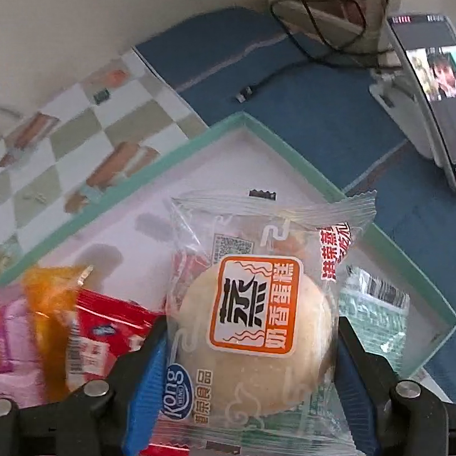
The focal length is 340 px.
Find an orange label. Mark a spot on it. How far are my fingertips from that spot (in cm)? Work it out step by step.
Where the fingertips would meet: pixel (250, 326), depth ~ 12.9 cm
Orange label: pixel (256, 335), depth ~ 9.8 cm
Forward = object depth - fingertip depth = 9.8 - 12.9 = -3.1 cm
Right of the fingertips ~ 0.1 cm
Down from the fingertips ~ -0.6 cm
Distance = sqrt(forward**2 + right**2 + down**2) = sqrt((-3.1)**2 + 0.1**2 + (-0.6)**2) = 3.2 cm
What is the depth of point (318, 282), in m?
0.104
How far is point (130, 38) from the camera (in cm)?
43.0
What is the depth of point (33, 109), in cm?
39.2
